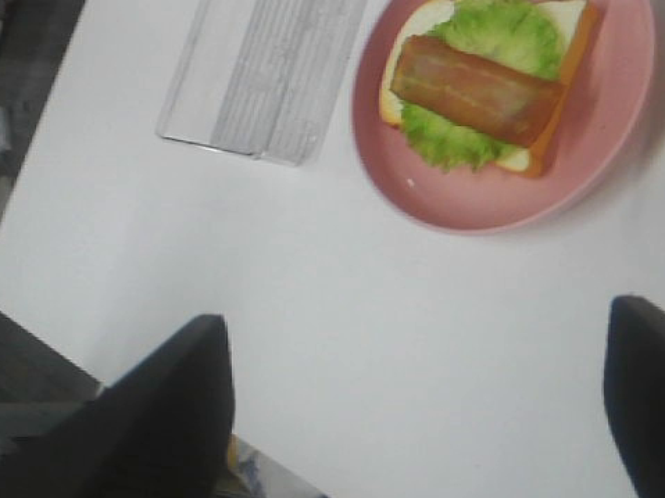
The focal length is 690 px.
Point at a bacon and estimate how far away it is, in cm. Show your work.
Pixel: (506, 103)
Endpoints: (463, 124), (486, 60)
Span in pixels = √((486 − 463)² + (124 − 60)²) = 68 px
True span ≈ 4.3 cm
Distance from the camera = focal length × true span ÷ span in pixels = 690 × 4.3 ÷ 68 = 43.6 cm
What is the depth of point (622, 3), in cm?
40.8
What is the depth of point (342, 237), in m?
0.50
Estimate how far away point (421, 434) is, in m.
0.42
